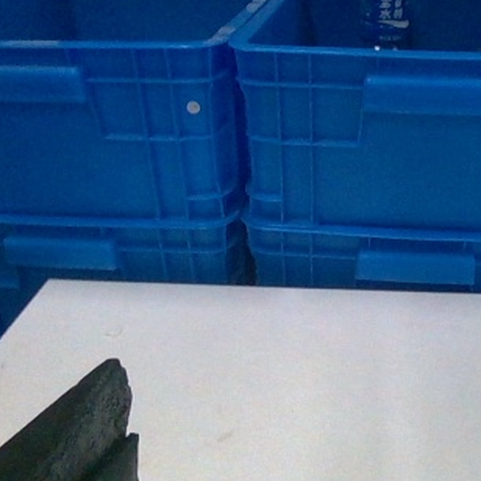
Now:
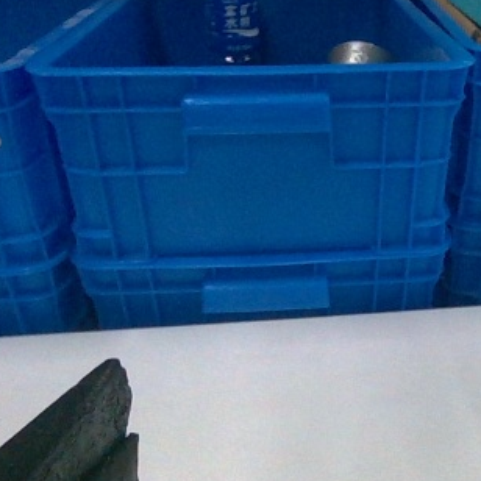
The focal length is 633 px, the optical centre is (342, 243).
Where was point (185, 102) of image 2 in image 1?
[366, 81]
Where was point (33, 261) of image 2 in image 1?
[211, 218]
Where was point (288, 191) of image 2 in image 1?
[448, 171]
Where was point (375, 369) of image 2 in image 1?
out of view
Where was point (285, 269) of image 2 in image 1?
[435, 245]
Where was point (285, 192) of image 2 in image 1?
[445, 172]
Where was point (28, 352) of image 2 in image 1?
[201, 299]
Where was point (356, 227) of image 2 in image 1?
out of view
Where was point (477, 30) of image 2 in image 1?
out of view
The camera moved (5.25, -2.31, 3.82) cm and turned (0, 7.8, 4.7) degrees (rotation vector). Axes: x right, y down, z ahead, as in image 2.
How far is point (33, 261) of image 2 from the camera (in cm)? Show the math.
In image 1: (211, 218)
Lens distortion: small
Corrected for the turn = (211, 218) rotated by (0, -7.8, -4.7) degrees = (116, 232)
Disparity in x = 116 − 33 = 83 px
Pixels from centre = 116 − 342 = -226 px
Depth = (focal length × move right − pixels from centre × move ahead) / disparity = (633 × 5.25 − (-226) × 3.82) / 83 = (3323.25 − (-863.32)) / 83 = 4186.57 / 83 = 50.4 cm
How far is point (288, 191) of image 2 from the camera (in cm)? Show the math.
In image 1: (448, 171)
Lens distortion: small
Corrected for the turn = (448, 171) rotated by (0, -7.8, -4.7) degrees = (355, 167)
Disparity in x = 355 − 288 = 67 px
Pixels from centre = 355 − 342 = 13 px
Depth = (focal length × move right − pixels from centre × move ahead) / disparity = (633 × 5.25 − 13 × 3.82) / 67 = (3323.25 − 49.66) / 67 = 3273.59 / 67 = 48.9 cm
